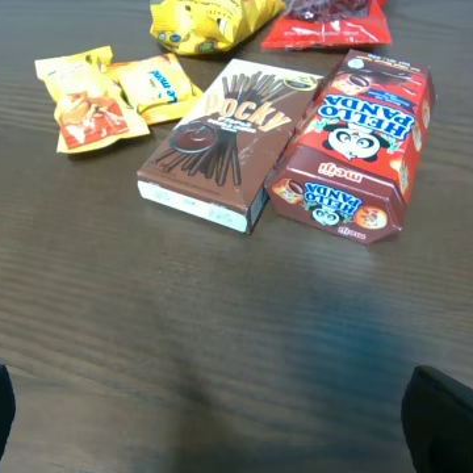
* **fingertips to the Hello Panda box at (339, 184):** 6.7 in
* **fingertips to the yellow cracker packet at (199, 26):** 13.2 in
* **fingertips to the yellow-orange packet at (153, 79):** 11.1 in
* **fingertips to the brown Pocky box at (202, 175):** 7.2 in
